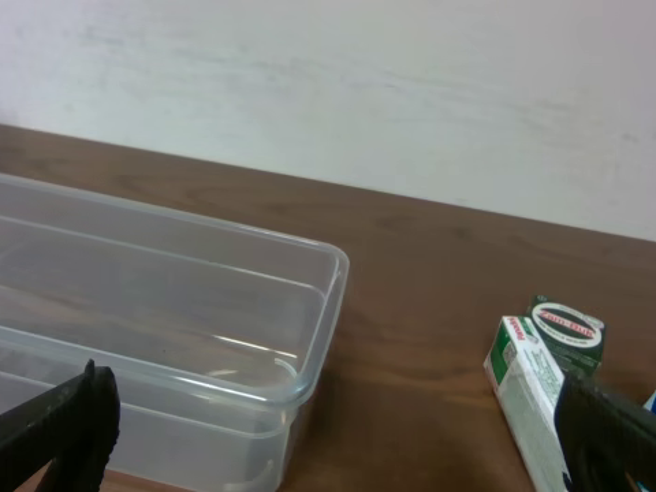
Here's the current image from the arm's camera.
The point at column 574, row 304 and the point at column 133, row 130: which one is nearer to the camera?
The point at column 574, row 304

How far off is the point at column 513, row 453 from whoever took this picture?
~28.6 centimeters

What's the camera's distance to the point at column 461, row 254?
~49.7 centimeters

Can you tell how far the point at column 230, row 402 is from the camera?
~19.4 centimeters

